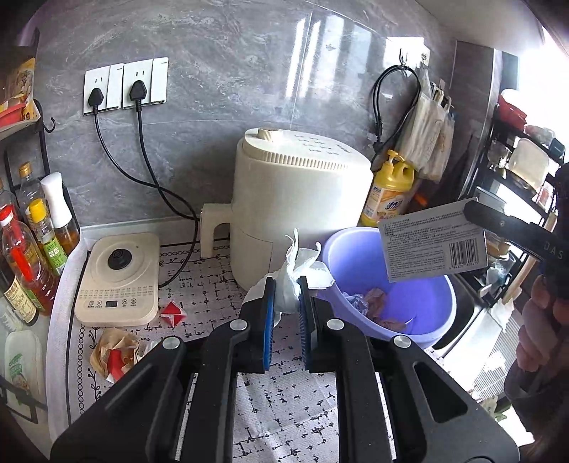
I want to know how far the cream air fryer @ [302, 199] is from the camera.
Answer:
~10.5in
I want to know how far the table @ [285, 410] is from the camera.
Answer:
~8.6in
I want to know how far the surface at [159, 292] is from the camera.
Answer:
~13.4in
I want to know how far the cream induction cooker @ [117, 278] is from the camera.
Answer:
~12.1in
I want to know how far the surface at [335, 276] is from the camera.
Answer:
~12.6in
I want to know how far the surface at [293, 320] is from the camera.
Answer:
~13.8in
